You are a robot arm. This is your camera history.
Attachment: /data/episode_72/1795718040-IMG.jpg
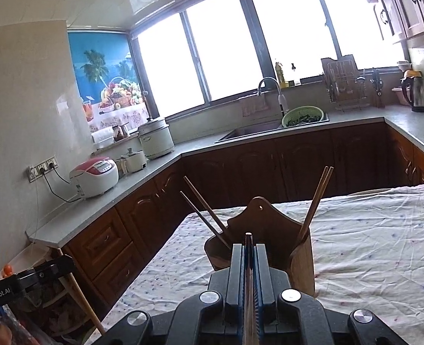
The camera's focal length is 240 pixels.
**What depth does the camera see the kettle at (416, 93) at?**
0.95 meters

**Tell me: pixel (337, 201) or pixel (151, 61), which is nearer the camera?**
Pixel (337, 201)

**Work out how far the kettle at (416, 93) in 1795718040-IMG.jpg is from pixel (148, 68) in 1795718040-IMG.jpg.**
2.56 meters

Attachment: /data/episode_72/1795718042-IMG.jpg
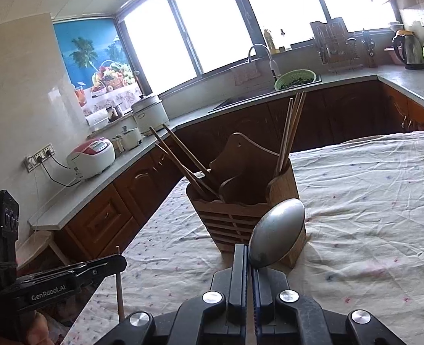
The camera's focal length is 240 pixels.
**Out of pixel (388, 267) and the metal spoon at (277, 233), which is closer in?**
The metal spoon at (277, 233)

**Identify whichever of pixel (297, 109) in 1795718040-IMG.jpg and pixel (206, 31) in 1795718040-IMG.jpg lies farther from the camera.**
Pixel (206, 31) in 1795718040-IMG.jpg

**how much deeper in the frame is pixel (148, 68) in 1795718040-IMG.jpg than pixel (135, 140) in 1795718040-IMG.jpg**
0.36 meters

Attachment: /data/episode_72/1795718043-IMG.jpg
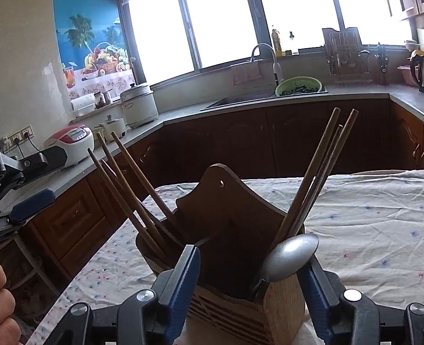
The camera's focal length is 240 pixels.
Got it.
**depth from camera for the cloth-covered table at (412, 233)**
0.25 meters

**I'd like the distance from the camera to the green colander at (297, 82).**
1.45 meters

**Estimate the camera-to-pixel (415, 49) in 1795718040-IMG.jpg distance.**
1.16 meters

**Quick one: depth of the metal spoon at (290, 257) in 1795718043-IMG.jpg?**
0.10 meters

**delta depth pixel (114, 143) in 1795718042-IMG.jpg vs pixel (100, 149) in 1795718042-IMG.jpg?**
0.28 meters

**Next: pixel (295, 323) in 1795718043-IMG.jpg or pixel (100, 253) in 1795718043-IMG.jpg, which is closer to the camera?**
Pixel (295, 323) in 1795718043-IMG.jpg

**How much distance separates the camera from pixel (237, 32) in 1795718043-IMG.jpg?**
1.80 meters

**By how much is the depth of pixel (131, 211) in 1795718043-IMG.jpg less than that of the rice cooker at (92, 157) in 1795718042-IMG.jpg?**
1.06 meters

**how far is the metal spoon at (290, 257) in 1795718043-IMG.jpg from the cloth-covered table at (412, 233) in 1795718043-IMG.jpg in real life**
0.31 meters

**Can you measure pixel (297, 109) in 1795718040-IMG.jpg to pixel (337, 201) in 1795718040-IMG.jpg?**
1.22 meters

